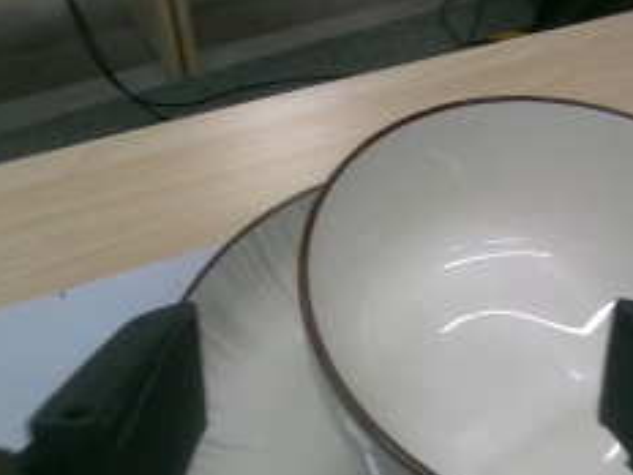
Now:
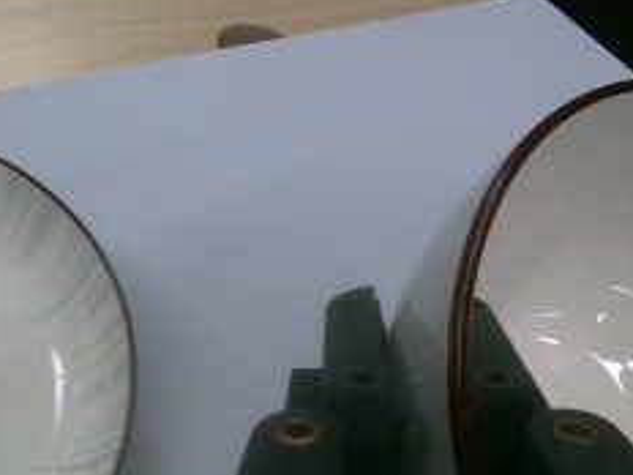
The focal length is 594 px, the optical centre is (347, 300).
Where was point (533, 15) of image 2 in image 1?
out of view
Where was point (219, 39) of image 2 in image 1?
out of view
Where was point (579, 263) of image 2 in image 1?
out of view
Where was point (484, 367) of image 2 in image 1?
on the gripper
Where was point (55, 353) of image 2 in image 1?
out of view
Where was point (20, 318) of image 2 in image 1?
out of view
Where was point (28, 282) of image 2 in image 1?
out of view
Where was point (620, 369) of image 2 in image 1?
out of view
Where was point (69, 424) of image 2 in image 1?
out of view
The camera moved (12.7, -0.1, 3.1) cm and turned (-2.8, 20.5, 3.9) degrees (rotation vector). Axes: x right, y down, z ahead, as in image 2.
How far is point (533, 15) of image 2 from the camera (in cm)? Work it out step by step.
Same point in image 1: out of view, so can't triangulate
Depth by eye ≈ 43.1 cm
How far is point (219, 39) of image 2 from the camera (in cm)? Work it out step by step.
Same point in image 1: out of view, so can't triangulate
Depth by eye ≈ 33.9 cm
